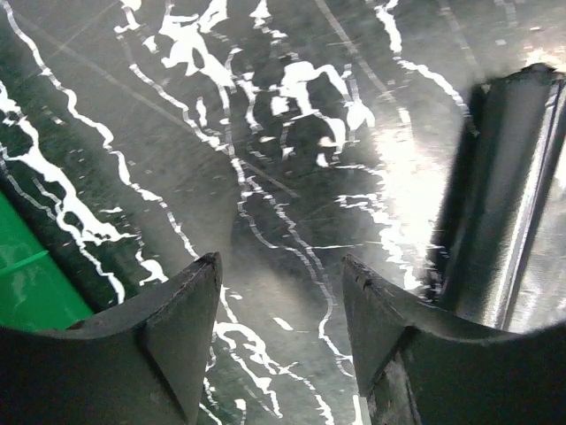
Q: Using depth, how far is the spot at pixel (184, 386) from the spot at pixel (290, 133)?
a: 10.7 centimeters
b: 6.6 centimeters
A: a: 10.7 centimeters
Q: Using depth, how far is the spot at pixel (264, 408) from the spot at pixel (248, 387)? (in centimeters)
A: 1.6 centimeters
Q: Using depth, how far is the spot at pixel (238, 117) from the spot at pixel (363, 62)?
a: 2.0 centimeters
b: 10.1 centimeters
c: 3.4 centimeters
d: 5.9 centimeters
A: d: 5.9 centimeters
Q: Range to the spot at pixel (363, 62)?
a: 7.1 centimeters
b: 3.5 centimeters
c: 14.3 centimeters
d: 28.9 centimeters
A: c: 14.3 centimeters
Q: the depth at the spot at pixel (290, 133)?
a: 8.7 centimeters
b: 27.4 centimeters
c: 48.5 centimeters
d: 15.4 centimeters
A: d: 15.4 centimeters
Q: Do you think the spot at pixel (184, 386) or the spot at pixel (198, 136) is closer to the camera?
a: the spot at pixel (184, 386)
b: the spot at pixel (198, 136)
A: a: the spot at pixel (184, 386)
